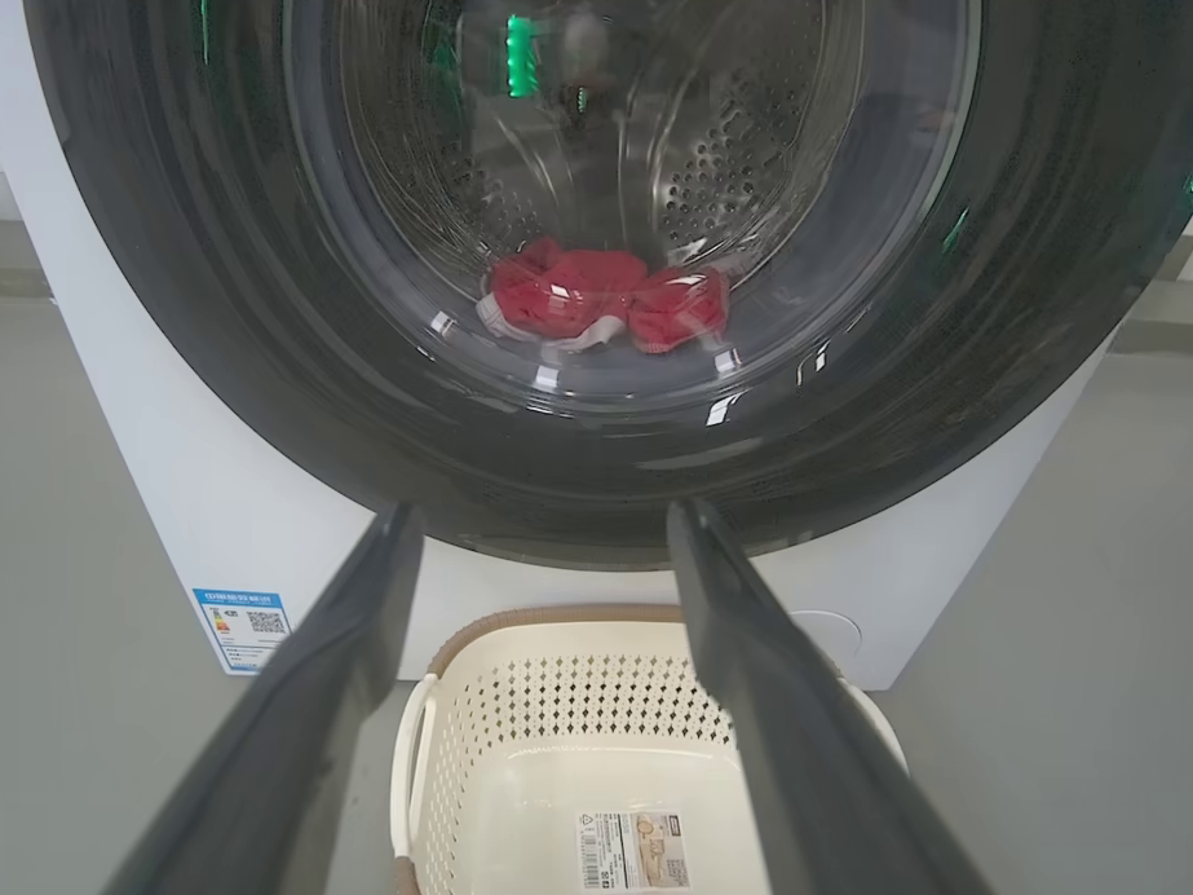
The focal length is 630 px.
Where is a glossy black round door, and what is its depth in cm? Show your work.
Pixel: (144, 286)
Endpoints: (119, 267), (1161, 267)
Size in pixels = 1161 - 119 = 1042 px
Physical size ≈ 47.7 cm
Distance from the camera = focal length * physical size / size in pixels = 630 * 47.7 / 1042 = 28.8 cm
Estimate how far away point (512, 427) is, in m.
0.38
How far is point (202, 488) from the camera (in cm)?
42.7
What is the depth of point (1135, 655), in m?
0.64
